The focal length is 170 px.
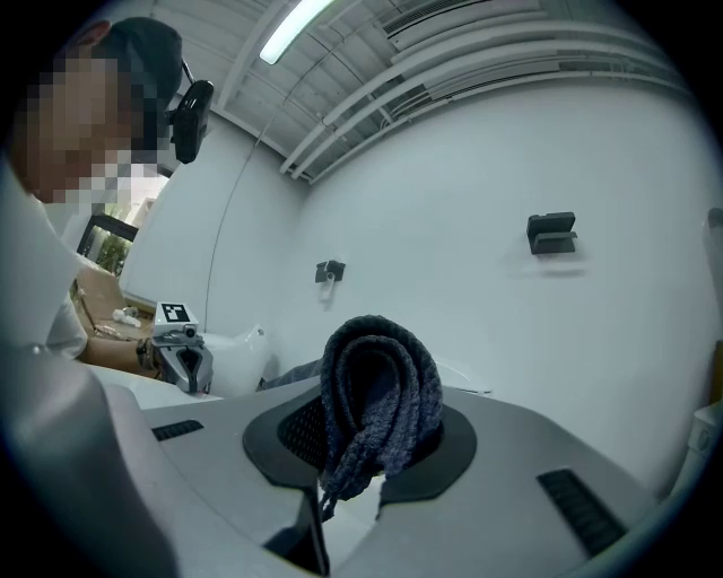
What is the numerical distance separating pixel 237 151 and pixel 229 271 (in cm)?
150.0

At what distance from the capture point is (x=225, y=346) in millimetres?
921

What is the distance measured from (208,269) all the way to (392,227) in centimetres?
171.2

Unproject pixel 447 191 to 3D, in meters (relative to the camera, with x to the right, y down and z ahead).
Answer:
(0.433, -0.500, 0.743)

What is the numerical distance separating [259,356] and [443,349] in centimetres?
115.7

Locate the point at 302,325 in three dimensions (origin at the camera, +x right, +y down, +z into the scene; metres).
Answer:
(-0.442, 0.264, 1.205)

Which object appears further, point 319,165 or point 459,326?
point 319,165

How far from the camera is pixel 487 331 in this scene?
0.48 metres

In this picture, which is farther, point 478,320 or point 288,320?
point 288,320

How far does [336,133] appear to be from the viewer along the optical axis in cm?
134.2

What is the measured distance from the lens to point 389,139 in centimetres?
130.7

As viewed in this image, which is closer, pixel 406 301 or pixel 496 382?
pixel 496 382

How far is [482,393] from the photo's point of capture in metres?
0.24

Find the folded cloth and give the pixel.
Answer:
[377, 394]

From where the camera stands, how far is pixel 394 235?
883 millimetres

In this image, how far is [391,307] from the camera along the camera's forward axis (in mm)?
761

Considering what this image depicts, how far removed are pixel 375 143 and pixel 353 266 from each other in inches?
56.63

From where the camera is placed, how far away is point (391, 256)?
0.85 metres
